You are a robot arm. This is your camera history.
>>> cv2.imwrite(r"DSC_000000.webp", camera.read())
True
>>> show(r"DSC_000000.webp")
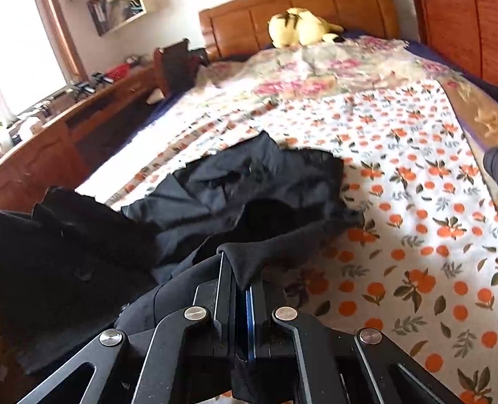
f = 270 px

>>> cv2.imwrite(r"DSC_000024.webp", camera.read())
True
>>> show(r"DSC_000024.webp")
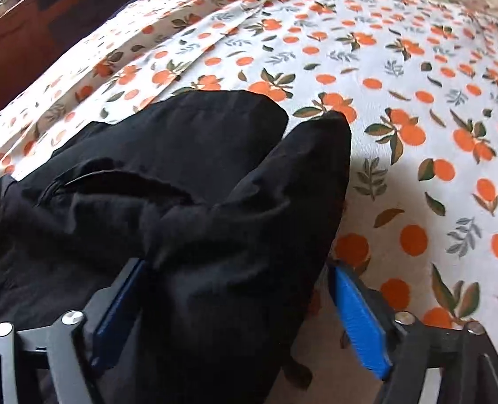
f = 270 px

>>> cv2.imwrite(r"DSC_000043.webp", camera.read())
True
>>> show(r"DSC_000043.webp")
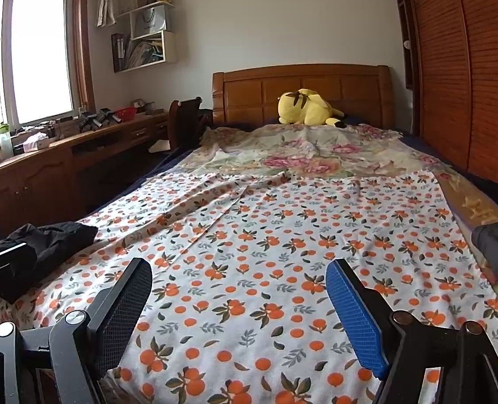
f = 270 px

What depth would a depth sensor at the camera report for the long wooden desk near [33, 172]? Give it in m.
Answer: 1.00
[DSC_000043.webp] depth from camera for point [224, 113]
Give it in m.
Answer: 1.94
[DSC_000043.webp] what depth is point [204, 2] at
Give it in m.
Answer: 1.78
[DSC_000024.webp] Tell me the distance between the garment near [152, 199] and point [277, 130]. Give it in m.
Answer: 0.08
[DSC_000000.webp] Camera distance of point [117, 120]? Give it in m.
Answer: 1.64
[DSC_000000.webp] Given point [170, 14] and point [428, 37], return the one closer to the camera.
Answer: point [428, 37]
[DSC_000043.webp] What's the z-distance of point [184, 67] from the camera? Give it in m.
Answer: 2.00
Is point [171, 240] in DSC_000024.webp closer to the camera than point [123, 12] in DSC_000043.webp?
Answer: Yes.
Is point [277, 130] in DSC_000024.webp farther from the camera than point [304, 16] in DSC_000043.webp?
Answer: No.
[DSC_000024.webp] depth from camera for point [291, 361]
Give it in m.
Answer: 0.11
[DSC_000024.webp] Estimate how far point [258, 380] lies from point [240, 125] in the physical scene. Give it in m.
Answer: 0.12
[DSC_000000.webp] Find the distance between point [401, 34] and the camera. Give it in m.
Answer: 1.46
